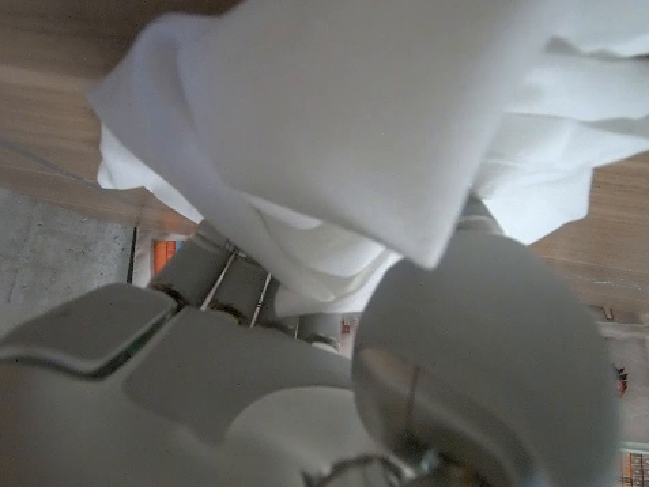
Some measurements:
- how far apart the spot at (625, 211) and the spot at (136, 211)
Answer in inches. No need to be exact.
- I get 21 inches.
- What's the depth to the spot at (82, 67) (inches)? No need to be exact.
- Its depth is about 5 inches.
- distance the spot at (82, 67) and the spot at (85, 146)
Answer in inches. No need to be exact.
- It comes to 4 inches.
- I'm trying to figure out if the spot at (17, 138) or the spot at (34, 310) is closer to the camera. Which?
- Closer: the spot at (17, 138)
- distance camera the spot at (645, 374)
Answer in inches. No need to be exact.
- It's 23 inches away.
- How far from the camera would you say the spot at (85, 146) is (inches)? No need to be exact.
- Roughly 8 inches.
